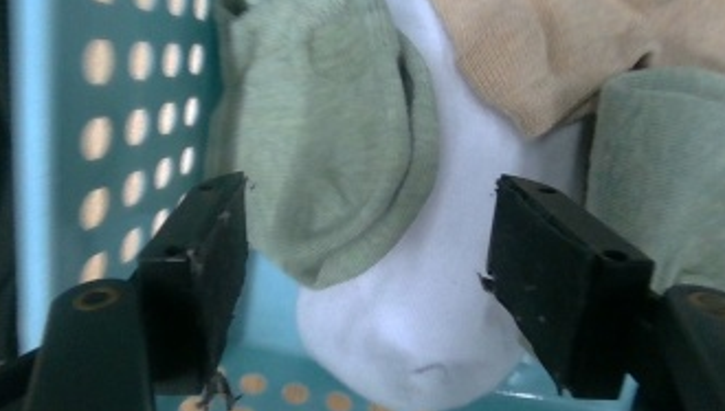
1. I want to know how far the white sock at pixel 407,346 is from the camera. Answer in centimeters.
15.7 cm.
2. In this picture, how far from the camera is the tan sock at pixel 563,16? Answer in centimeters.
12.7 cm.
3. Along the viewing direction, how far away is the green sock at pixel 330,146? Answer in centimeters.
13.2 cm.
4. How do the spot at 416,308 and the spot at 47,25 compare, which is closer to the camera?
The spot at 47,25.
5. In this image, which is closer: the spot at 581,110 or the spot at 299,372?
The spot at 581,110.
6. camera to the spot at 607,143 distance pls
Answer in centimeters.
11.9 cm.
